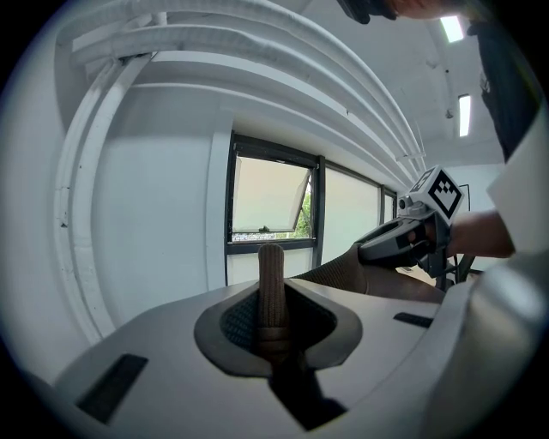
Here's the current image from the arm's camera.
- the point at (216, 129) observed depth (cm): 60.4
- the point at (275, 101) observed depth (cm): 74.5
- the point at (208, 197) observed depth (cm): 61.0
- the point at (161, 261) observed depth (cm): 52.6
